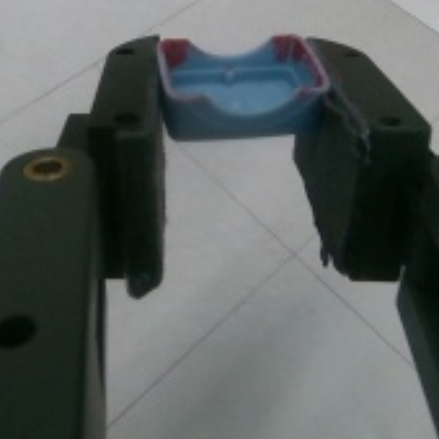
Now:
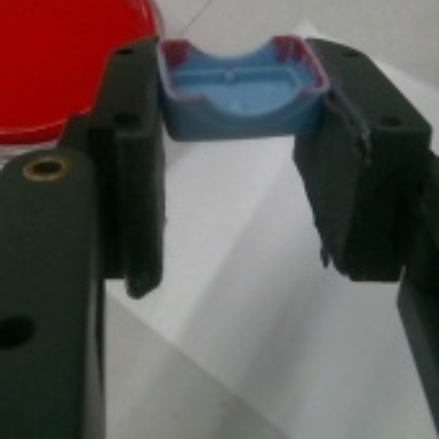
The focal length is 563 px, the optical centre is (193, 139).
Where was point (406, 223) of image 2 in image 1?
on the gripper
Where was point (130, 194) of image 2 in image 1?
on the gripper
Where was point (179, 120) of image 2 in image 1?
on the gripper
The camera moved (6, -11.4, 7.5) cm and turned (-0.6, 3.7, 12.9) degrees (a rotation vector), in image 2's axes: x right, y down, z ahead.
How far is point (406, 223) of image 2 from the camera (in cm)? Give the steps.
Match in image 1: it moves with the camera, so can't triangulate
Depth by eye ~ 6.6 cm
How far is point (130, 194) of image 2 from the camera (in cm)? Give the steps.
Match in image 1: it moves with the camera, so can't triangulate
Depth by eye ~ 7.2 cm
